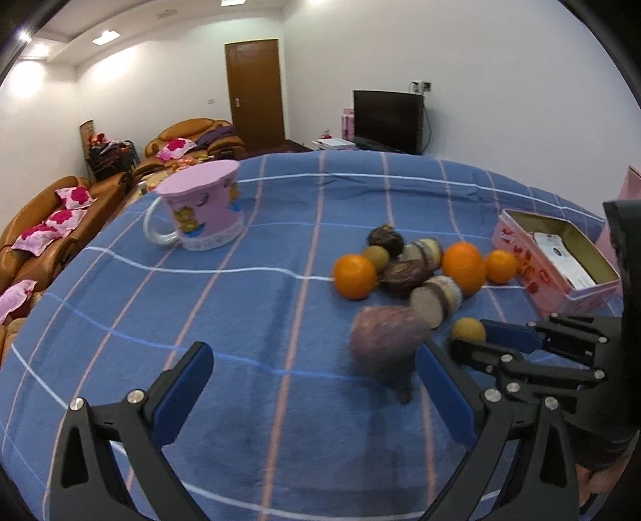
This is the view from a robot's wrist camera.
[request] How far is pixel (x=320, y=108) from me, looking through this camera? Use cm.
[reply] Pixel (x=320, y=108) sits about 259 centimetres away.
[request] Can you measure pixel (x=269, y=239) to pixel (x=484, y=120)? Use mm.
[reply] Close to 1436 millimetres.
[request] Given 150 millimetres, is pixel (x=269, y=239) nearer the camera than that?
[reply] No.
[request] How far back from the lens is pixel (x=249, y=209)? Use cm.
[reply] Roughly 33 centimetres from the viewpoint.
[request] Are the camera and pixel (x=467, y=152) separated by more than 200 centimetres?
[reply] No.
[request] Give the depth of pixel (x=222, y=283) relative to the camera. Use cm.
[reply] About 22 centimetres.
